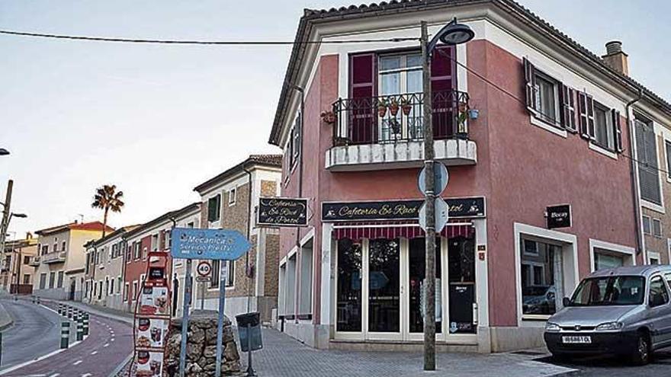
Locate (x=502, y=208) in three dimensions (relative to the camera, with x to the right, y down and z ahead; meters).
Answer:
(3.75, 0.44, 14.49)

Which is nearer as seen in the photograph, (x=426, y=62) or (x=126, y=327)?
(x=426, y=62)

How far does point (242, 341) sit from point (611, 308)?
6.67 metres

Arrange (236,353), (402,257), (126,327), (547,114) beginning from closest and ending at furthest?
(236,353), (402,257), (547,114), (126,327)

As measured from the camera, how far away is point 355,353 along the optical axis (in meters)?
13.6

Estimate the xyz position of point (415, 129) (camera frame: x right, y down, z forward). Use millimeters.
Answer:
(1795, -1340, 14578)

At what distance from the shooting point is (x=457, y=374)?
1047 centimetres

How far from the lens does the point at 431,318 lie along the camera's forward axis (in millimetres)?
10555

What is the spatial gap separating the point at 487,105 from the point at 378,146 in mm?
2672

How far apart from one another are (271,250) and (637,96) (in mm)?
16922

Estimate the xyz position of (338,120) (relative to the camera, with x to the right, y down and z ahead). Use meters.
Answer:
(0.08, -1.58, 15.05)

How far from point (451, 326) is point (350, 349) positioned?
2.26 metres

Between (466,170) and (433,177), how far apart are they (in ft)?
11.6

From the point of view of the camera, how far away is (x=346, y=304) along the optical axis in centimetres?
1466

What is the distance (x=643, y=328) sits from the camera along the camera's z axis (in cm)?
1159

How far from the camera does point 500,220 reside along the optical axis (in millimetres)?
14336

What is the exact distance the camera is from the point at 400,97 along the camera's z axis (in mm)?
14758

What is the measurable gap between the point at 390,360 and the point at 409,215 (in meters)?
3.40

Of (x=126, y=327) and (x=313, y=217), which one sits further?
(x=126, y=327)

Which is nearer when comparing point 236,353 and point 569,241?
point 236,353

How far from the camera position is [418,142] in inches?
560

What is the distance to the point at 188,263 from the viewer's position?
10.9 metres

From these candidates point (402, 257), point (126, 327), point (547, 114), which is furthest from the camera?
point (126, 327)
